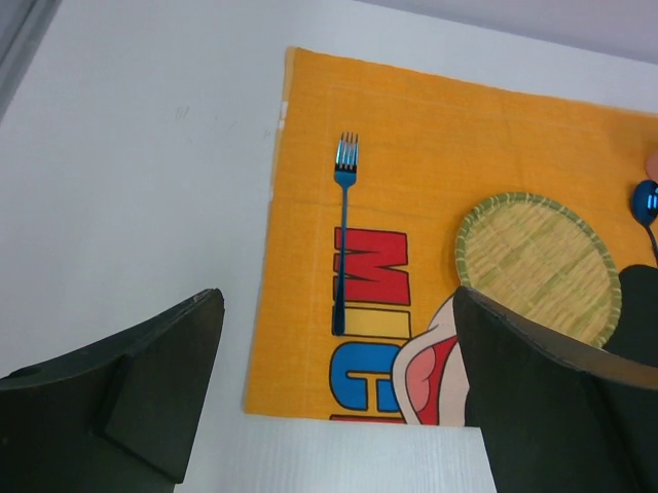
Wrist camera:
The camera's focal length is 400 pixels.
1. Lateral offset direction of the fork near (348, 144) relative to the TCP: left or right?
right
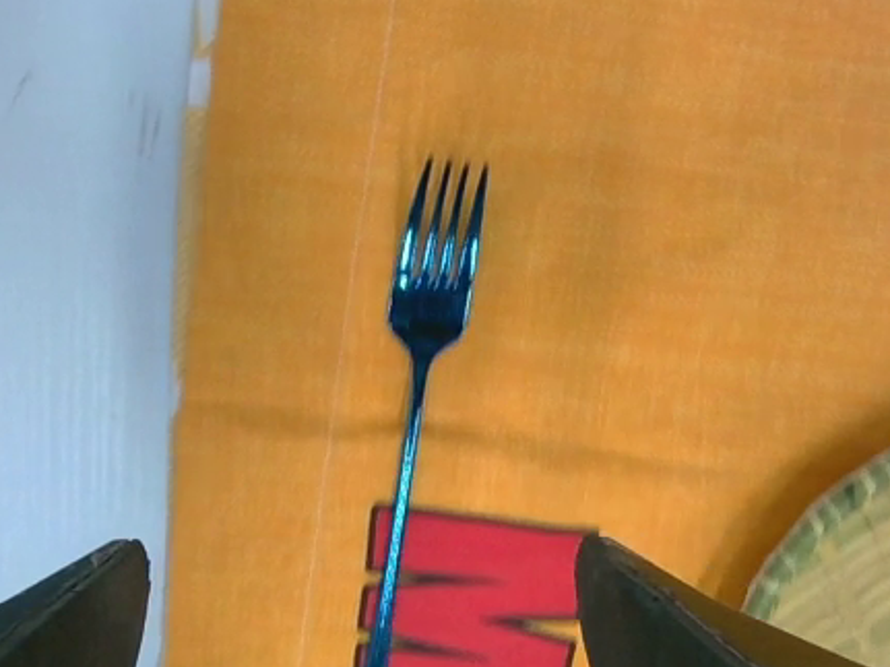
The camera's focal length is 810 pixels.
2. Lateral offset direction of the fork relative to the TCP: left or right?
right
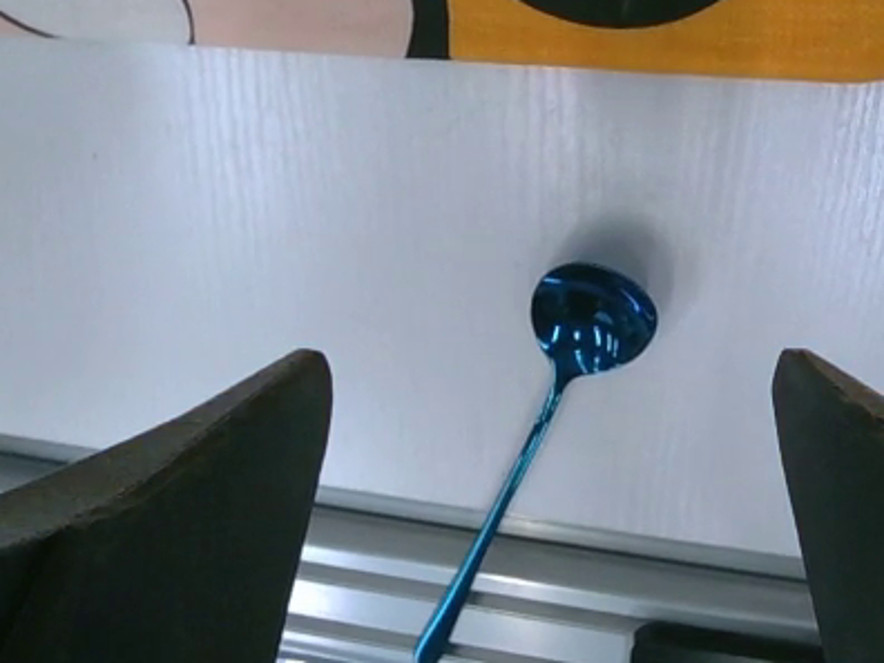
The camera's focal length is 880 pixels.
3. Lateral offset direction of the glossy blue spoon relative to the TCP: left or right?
right
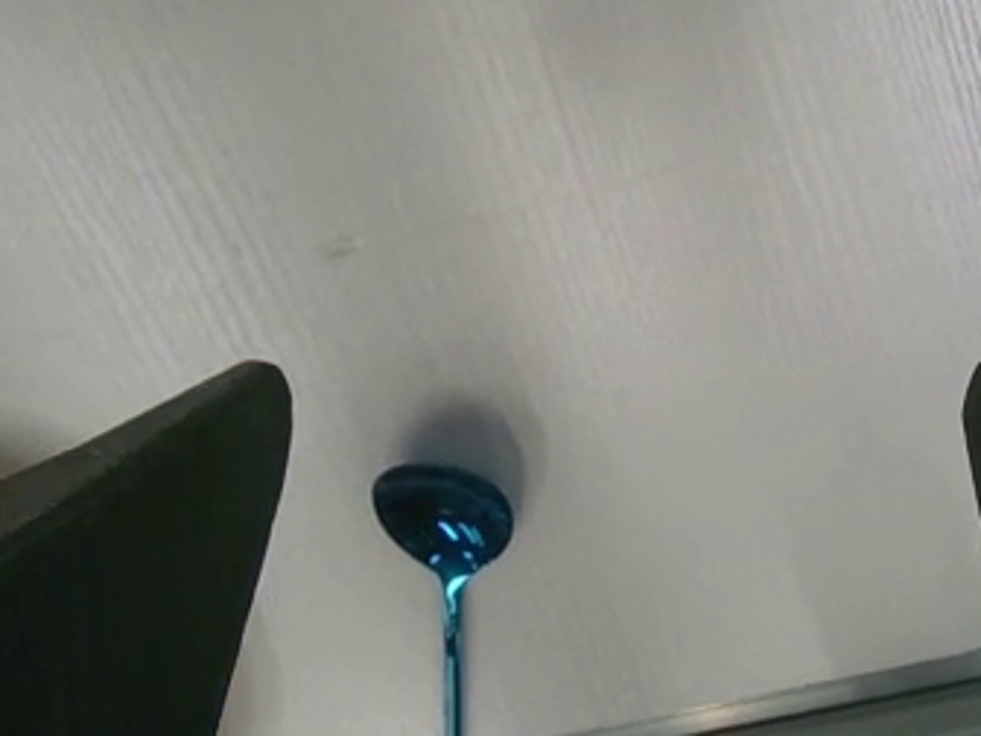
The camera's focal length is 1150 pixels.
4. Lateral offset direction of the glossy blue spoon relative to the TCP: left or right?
left
